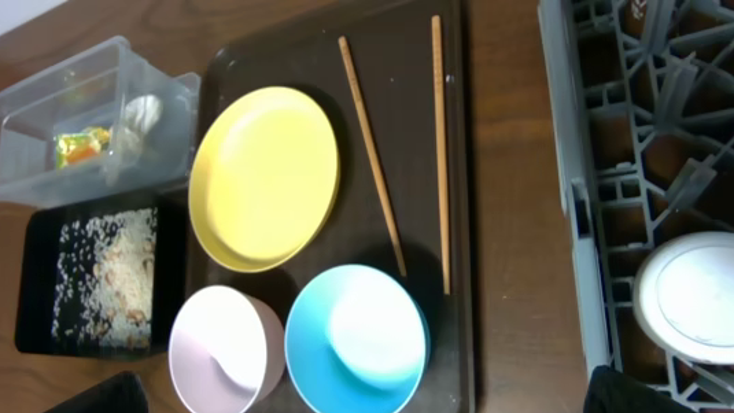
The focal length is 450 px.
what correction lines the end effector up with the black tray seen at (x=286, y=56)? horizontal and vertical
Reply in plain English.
You'd go 7.6 cm to the left and 5.8 cm up.

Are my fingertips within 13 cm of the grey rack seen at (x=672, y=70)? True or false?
False.

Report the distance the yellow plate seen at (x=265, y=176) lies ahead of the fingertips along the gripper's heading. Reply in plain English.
The yellow plate: 36.5 cm.

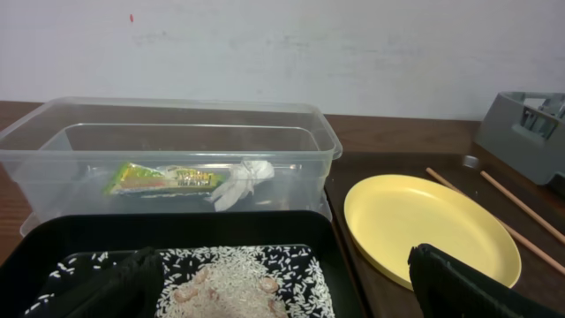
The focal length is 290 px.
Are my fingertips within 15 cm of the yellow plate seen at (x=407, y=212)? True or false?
False.

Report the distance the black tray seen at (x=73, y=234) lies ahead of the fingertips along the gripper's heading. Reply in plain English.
The black tray seen at (x=73, y=234): 13.3 cm.

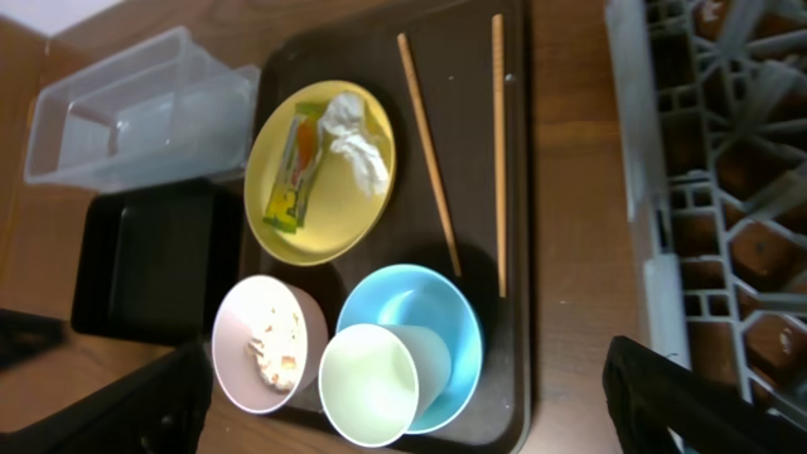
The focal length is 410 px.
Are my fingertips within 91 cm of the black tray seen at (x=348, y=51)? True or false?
True.

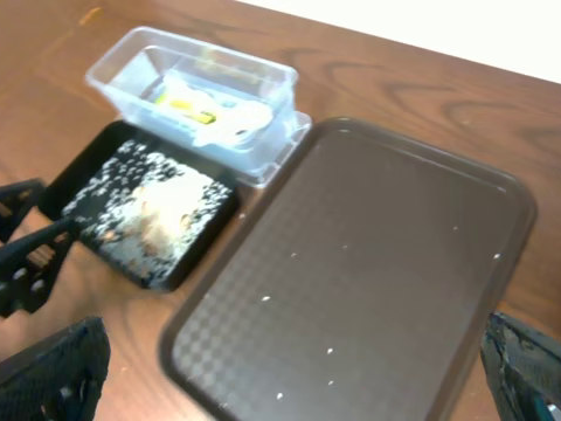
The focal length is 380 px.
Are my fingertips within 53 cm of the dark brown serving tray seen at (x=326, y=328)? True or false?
True.

